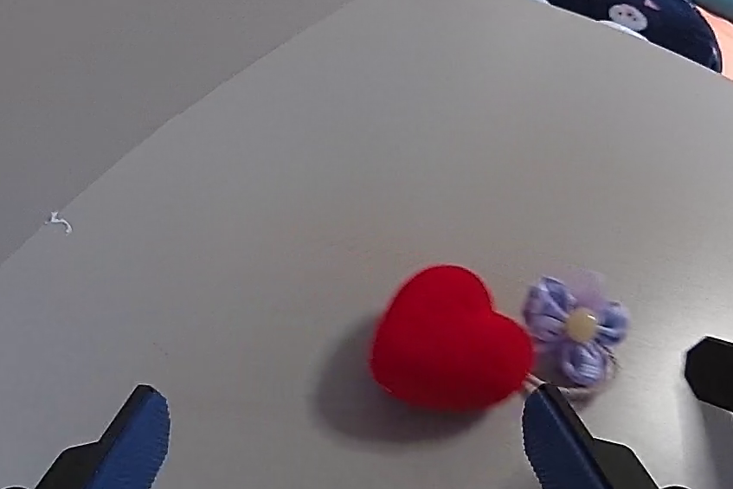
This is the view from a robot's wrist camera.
Could the gripper sweep through the whole right half of the photo and hit the small purple fabric flower at pixel (573,322)?
Yes
Trimming a strip off just one side edge, which side, left or right, would you crop to cut out the red plush heart but keep the small purple fabric flower at pixel (573,322)?
Left
